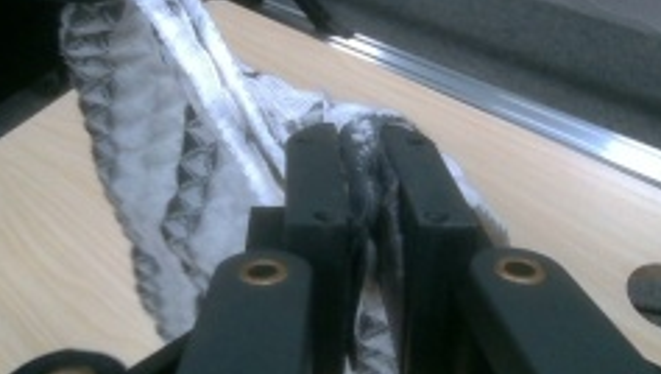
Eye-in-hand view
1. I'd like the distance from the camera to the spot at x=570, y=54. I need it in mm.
1506
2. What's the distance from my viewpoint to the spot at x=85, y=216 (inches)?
20.0
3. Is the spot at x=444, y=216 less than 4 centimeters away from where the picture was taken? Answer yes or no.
no
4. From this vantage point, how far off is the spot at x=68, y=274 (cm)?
47.2
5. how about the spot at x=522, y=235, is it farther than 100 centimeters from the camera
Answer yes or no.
no
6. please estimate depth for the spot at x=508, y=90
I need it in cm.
144.9
